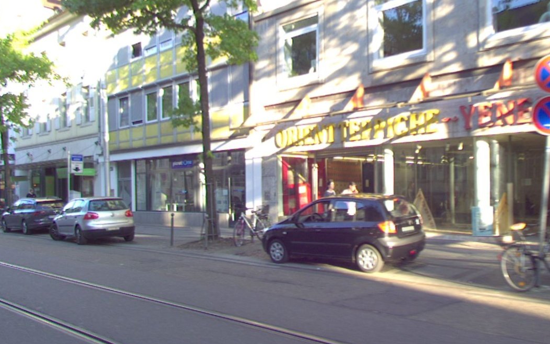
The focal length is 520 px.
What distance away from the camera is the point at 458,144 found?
1372 centimetres

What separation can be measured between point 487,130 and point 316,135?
5901 millimetres

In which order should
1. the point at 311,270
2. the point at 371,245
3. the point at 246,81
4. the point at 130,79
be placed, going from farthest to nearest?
the point at 130,79 → the point at 246,81 → the point at 311,270 → the point at 371,245

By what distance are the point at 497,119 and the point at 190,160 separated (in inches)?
541

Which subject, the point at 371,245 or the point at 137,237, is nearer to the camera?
the point at 371,245

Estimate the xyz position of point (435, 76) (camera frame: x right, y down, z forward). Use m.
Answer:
(4.48, -2.58, 14.26)

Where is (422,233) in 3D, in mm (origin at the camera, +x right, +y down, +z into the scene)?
(2977, 1207, 10212)

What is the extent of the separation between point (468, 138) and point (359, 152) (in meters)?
3.94

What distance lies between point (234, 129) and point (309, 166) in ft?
11.5

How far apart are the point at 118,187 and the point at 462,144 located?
1923 cm

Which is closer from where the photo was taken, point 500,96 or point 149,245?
point 500,96

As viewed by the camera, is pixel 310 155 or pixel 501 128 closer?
pixel 501 128

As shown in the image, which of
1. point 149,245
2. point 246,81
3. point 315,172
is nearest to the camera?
point 149,245

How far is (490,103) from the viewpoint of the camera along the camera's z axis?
13.0 metres

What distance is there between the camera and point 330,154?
58.5 ft

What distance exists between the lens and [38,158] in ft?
114

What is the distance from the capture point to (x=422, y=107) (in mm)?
14460

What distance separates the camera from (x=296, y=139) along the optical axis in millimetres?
18074

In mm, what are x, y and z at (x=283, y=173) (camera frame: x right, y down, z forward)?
(323, 70, 19117)

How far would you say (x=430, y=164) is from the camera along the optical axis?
24.4m

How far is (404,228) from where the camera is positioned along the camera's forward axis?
9.86 meters

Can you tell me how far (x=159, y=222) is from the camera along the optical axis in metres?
24.5

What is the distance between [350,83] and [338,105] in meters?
0.80
